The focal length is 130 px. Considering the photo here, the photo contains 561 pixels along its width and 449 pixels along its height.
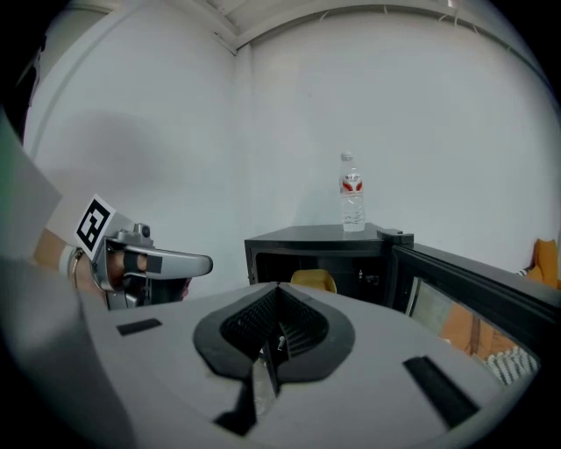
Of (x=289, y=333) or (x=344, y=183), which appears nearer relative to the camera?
(x=289, y=333)

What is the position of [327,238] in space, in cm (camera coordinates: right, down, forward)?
(10.7, 4.0, 28.9)

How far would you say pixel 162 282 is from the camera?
0.135 meters

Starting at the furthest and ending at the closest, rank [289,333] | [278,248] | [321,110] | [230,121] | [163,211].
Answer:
[230,121]
[321,110]
[163,211]
[278,248]
[289,333]

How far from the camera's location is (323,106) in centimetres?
53.6

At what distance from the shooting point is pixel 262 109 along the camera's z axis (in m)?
0.679

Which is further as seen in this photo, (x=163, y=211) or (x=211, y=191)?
(x=211, y=191)

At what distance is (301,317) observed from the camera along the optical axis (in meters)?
0.079

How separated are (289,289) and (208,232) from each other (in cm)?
61.8

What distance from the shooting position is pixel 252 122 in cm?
70.9

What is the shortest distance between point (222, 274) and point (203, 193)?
16.96 inches

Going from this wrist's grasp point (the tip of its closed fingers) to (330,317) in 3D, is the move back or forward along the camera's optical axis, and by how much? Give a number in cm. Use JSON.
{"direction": "back", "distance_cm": 4.7}

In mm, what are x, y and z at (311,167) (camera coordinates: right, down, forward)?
(150, -256, 602)

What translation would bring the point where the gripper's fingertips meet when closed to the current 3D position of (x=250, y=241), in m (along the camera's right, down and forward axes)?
(-0.075, 0.003, 0.248)

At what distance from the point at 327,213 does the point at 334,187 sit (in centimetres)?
12.5

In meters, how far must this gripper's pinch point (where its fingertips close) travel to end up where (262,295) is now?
0.022

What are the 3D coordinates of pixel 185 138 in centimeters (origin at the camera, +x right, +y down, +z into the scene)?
(-45.4, -39.7, 49.1)

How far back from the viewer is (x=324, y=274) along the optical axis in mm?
398

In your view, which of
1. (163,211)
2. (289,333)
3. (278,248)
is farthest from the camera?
(163,211)

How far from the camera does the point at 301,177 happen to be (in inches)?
24.65

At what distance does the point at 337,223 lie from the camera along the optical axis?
1.890 feet

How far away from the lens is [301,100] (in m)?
0.576

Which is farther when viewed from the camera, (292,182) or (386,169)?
(292,182)

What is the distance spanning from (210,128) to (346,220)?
0.828m

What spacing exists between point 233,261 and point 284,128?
79.4cm

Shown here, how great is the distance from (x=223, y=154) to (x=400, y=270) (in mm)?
876

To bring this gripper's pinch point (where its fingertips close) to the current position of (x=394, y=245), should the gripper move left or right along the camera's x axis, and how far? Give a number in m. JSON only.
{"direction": "right", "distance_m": 0.198}
